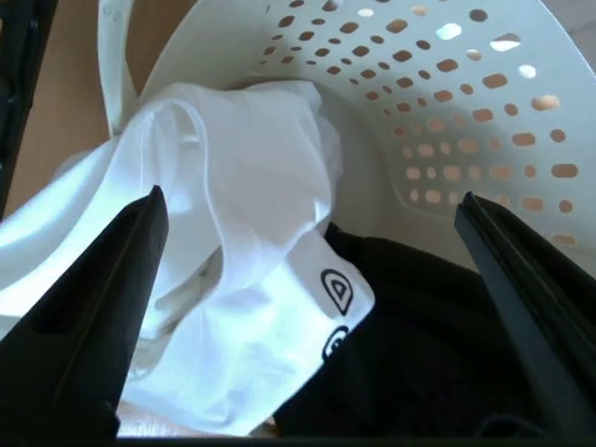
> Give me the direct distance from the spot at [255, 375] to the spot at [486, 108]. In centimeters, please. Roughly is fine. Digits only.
36
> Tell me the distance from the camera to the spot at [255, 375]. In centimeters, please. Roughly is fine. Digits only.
22
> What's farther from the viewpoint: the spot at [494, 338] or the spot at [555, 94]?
spot at [555, 94]
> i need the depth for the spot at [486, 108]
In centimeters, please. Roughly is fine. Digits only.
42
